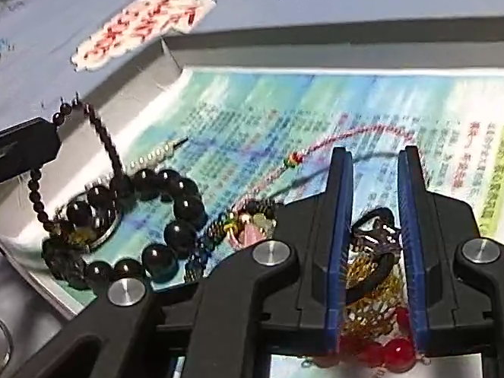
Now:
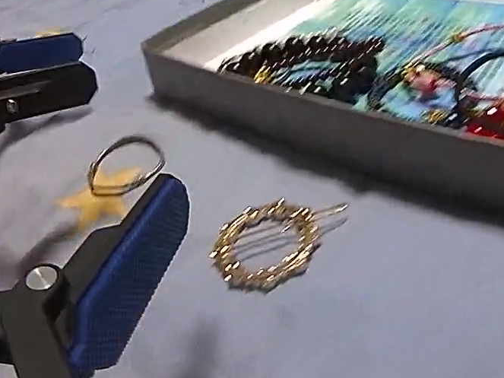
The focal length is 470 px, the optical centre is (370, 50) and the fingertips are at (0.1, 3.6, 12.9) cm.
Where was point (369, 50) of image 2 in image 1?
[194, 192]
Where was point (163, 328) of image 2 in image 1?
out of view
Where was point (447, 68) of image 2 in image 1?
[282, 206]
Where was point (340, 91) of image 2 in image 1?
[154, 264]
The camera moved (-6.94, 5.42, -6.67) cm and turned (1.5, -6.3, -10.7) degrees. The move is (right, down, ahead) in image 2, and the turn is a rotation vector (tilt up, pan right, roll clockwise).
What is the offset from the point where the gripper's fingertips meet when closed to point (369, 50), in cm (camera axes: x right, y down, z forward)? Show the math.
In image 1: (194, 192)
Lens distortion: too large to triangulate
Depth by eye ≈ 27.0 cm
Right of the camera = (x − centre x) × depth ÷ focal length = (369 − 370) × 27.0 ÷ 470 = -0.1 cm
Down from the camera = (y − centre y) × depth ÷ focal length = (50 − 50) × 27.0 ÷ 470 = 0.0 cm
Offset = (right, down, depth) − fingertips = (-0.1, 0.0, 27.0) − (0.1, 3.6, 12.9) = (-0.2, -3.6, 14.1) cm
Between the fingers? no
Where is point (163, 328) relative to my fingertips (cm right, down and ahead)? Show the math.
In image 1: out of view, so can't triangulate
Depth by eye ≈ 13.0 cm
Right of the camera ≈ -7.2 cm
Down from the camera ≈ 9.6 cm
Offset = (right, down, depth) − fingertips = (-7.2, 9.6, 13.0) − (0.1, 3.6, 12.9) = (-7.3, 6.0, 0.1) cm
Between the fingers? no
